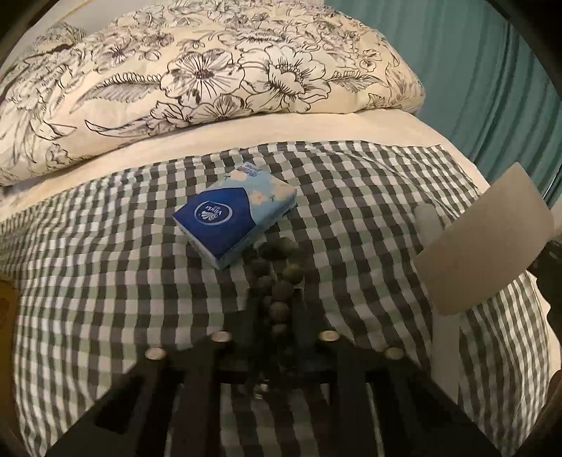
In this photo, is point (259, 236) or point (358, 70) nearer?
point (259, 236)

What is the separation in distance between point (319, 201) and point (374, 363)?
12.4 centimetres

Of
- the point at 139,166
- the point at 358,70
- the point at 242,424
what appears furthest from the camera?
the point at 358,70

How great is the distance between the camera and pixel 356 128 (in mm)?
261

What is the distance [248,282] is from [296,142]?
146 millimetres

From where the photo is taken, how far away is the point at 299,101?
263 mm

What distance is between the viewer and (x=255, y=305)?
0.330 feet

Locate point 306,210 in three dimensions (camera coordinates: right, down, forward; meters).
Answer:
(0.025, -0.023, 0.158)

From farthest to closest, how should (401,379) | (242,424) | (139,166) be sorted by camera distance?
(139,166) > (242,424) > (401,379)

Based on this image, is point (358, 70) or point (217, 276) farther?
point (358, 70)

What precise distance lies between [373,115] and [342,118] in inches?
3.42

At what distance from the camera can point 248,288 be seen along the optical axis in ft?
0.41

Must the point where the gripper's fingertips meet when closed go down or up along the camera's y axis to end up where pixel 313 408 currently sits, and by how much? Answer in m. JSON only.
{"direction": "down", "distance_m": 0.051}

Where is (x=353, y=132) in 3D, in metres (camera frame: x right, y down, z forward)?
(0.111, -0.148, 0.252)

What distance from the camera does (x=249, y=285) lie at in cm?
12.7

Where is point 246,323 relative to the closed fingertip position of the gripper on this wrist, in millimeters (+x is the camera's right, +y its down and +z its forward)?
(-11, 1, -43)

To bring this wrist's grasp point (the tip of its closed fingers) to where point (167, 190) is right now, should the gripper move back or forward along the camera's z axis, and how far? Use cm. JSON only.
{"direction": "forward", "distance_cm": 4.1}

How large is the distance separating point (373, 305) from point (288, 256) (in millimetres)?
62

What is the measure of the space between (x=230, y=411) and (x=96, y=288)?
4.78 inches

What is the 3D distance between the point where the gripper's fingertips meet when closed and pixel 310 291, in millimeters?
24

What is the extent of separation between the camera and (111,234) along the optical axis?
0.469ft

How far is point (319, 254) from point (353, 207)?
5.0 centimetres

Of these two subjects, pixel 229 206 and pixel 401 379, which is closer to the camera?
pixel 401 379

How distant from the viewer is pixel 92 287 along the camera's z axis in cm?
11.5

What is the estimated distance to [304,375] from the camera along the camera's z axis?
6.3 cm

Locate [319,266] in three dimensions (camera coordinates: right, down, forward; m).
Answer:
(0.030, 0.016, 0.134)

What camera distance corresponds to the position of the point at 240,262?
0.13 m
